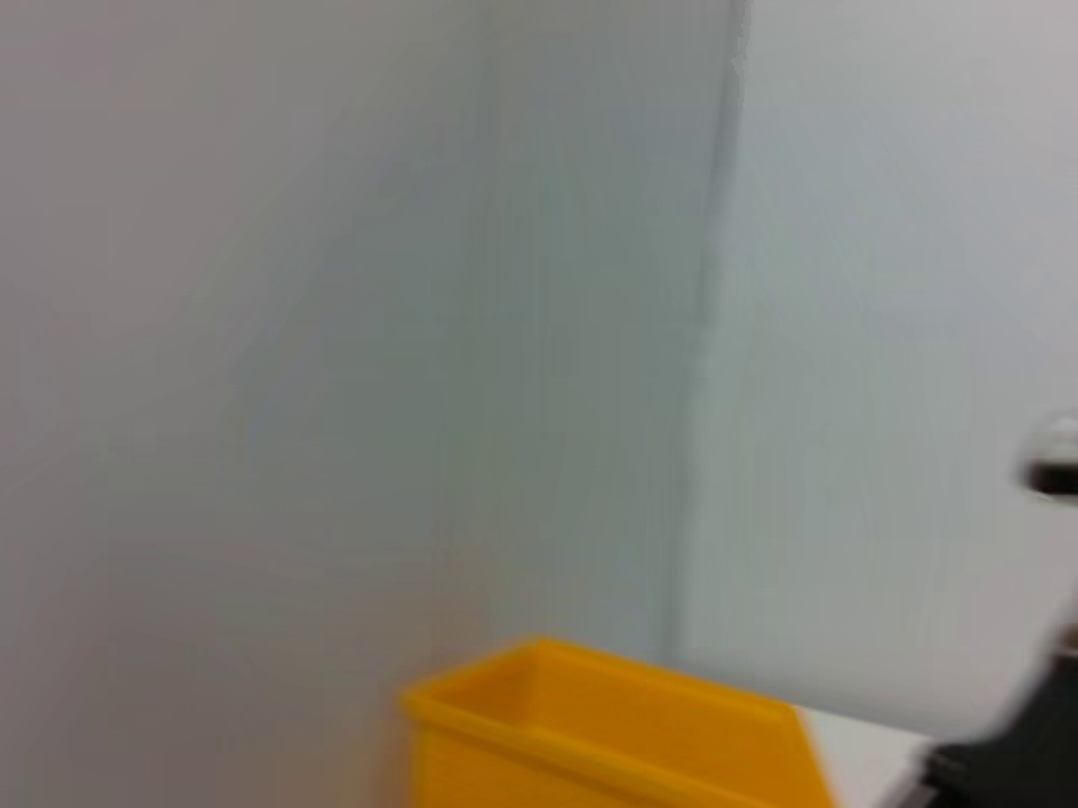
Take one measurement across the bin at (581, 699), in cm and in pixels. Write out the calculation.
True size ≈ 22.1 cm
Edges: (415, 723), (799, 723)
Size in the image = 799 − 415 = 384 px
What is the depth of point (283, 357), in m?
0.49
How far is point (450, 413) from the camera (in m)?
0.63
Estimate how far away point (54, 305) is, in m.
0.39
